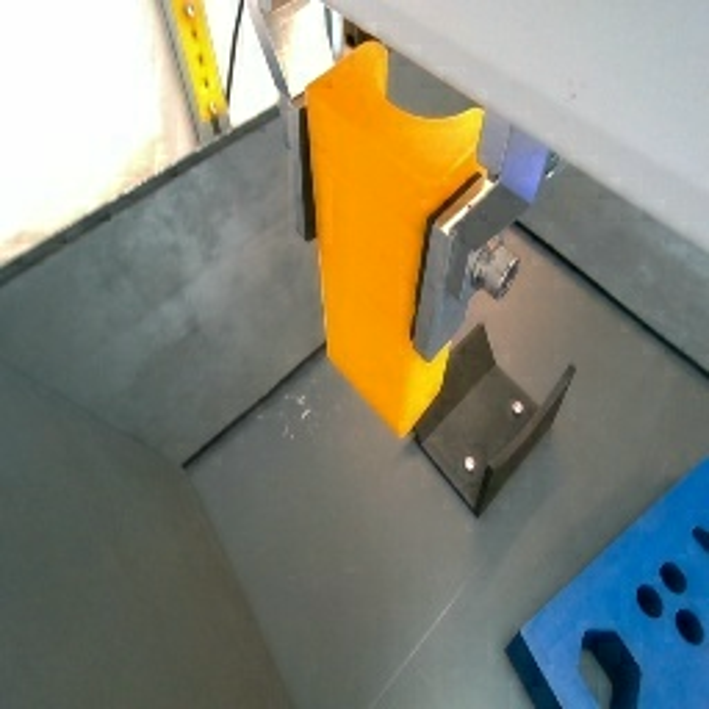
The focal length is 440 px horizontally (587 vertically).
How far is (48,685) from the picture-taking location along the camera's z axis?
0.26m

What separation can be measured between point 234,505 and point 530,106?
0.42 meters

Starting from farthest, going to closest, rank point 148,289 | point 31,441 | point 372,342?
1. point 148,289
2. point 31,441
3. point 372,342

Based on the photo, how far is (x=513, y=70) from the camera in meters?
0.07

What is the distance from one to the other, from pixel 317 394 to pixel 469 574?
0.21 m

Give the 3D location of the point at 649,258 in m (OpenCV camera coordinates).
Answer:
(0.358, -0.087, 0.507)

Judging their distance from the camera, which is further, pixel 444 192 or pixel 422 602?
pixel 422 602

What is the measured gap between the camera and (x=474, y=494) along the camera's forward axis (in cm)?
42.2

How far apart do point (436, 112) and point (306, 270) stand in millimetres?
259

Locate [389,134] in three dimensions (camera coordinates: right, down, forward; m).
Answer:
(0.011, -0.044, 0.115)

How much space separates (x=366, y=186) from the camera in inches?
4.82

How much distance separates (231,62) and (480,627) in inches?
21.62

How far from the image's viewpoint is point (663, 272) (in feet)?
1.63

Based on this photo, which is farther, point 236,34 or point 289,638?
point 236,34

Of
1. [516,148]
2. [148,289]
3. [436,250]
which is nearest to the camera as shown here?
[516,148]

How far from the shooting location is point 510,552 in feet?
1.31

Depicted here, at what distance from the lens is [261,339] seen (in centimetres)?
48.9

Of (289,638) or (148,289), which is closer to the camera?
(289,638)

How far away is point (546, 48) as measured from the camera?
0.220 ft

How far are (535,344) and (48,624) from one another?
497 mm

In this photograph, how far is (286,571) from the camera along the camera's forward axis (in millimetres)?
405

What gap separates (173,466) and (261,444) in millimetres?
91

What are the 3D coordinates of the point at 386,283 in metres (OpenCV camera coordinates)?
(0.013, -0.018, 0.139)
